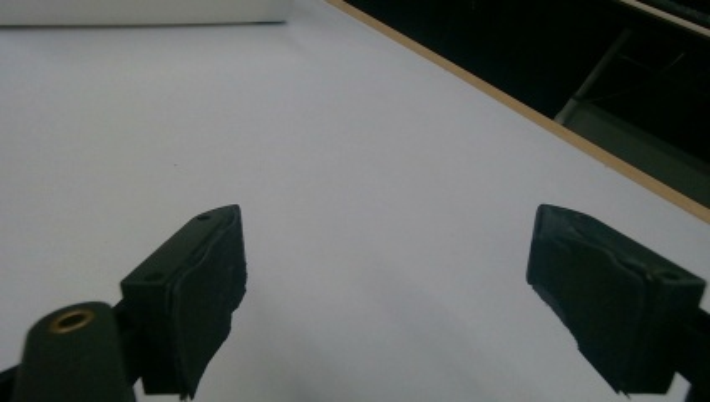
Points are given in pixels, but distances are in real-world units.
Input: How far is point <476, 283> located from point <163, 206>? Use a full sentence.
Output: The distance separating point <476, 283> and point <163, 206> is roughly 16.8 centimetres.
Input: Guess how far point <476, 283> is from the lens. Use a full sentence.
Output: The range from the camera to point <476, 283> is 20.0 centimetres.
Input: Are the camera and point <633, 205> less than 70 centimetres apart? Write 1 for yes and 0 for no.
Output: 1
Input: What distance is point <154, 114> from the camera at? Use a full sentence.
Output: Measured from the camera, point <154, 114> is 22.8 centimetres away.
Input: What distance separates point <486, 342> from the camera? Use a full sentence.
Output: Point <486, 342> appears at a camera distance of 17.4 centimetres.
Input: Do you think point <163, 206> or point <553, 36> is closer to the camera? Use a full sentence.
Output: Comparing point <163, 206> with point <553, 36>, the nearer to the camera is point <163, 206>.
